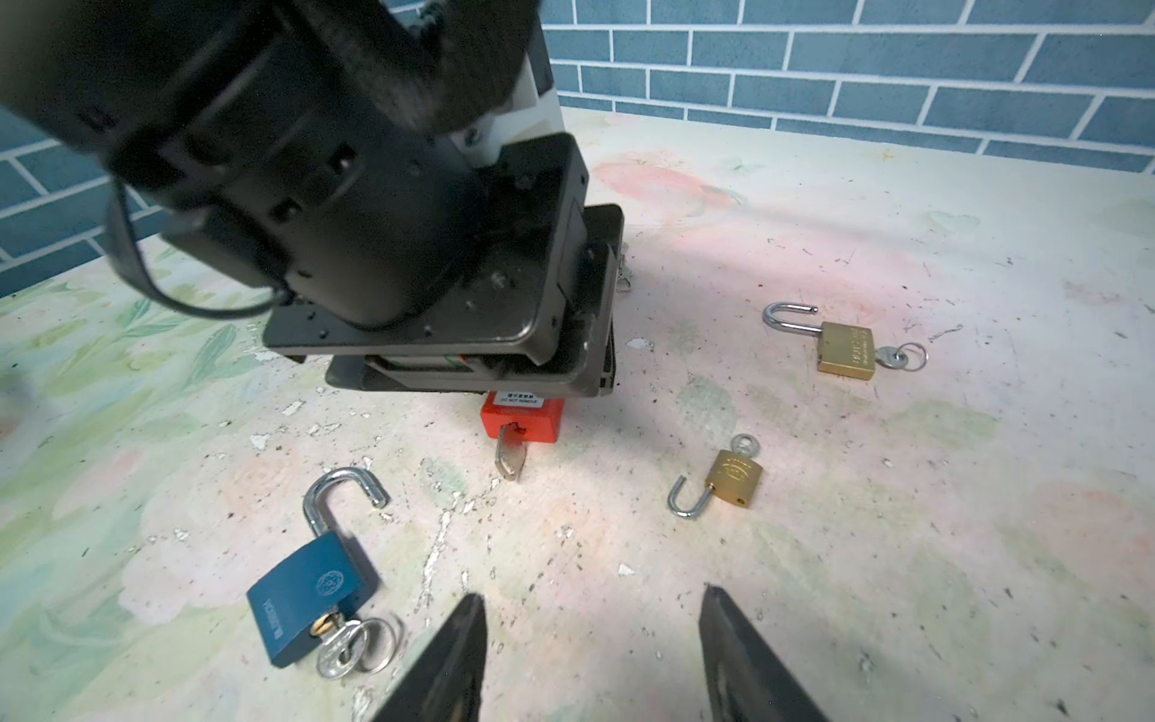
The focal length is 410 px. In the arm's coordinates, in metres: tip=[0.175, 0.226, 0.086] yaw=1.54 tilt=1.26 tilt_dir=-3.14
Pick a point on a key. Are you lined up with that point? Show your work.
Key: at (509, 460)
Where the gripper would land, going straight down: (606, 687)
Gap right in the image ≈ -0.046 m
Gap up in the image ≈ 0.092 m
Image right, in the arm's axes = (cos(yaw), sin(yaw)) = (cos(1.54), sin(1.54)) = (0.031, 1.000)
Image up, in the arm's axes = (-sin(yaw), cos(yaw)) = (-1.000, 0.031)
Move = gap right × image right + gap up × image up = -0.046 × (0.031, 1.000) + 0.092 × (-1.000, 0.031) = (-0.093, -0.043) m
New position = tip + move = (0.175, 0.226) + (-0.093, -0.043) = (0.082, 0.183) m
Length of the move = √((-0.093)² + (-0.043)²) = 0.102 m
Lined up (within 0.02 m)? 0.102 ≥ 0.02, so no
